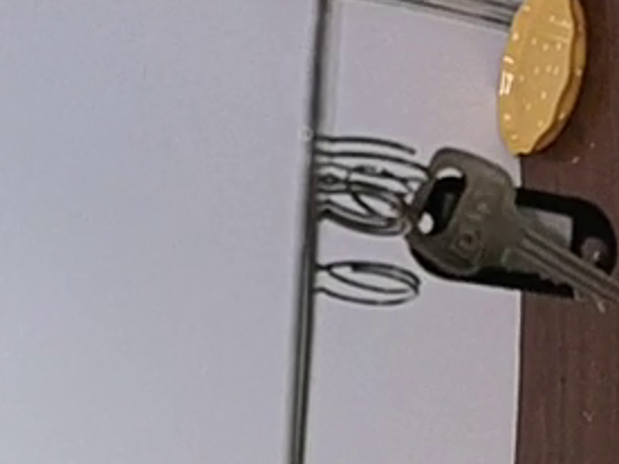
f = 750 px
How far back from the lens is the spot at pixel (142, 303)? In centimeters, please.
Looking through the camera, the spot at pixel (142, 303) is about 72.1cm away.
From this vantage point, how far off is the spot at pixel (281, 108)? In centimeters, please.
The estimated depth of the spot at pixel (281, 108) from the camera is 82.3cm.
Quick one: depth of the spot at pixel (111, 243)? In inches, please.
From where the picture was taken, the spot at pixel (111, 243) is about 29.0in away.
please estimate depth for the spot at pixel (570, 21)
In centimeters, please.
The spot at pixel (570, 21) is at a depth of 70.0cm.
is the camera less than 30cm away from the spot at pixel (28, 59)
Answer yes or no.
No
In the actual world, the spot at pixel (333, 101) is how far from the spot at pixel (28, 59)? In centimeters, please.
The spot at pixel (333, 101) and the spot at pixel (28, 59) sit about 34.7cm from each other.
